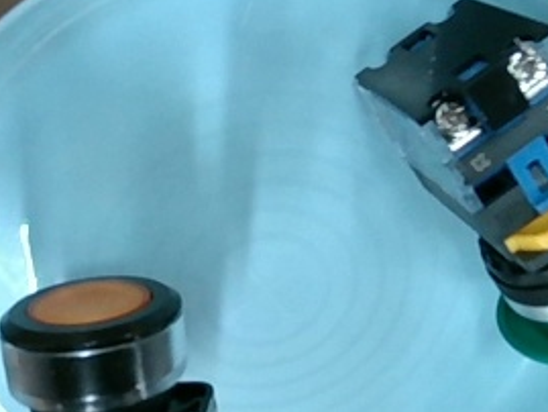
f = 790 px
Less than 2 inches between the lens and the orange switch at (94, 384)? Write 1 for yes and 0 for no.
0
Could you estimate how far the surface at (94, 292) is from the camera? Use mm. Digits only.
160
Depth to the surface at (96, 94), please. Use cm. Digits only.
17
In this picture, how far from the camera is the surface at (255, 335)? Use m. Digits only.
0.20
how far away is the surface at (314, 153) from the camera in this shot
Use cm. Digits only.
18
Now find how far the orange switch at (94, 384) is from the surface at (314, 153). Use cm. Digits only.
8
